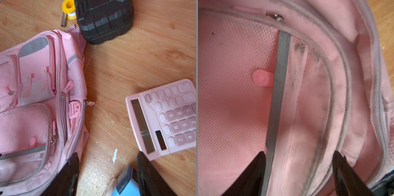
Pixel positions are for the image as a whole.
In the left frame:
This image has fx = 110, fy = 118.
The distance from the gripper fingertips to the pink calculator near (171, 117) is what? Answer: 0.178 m
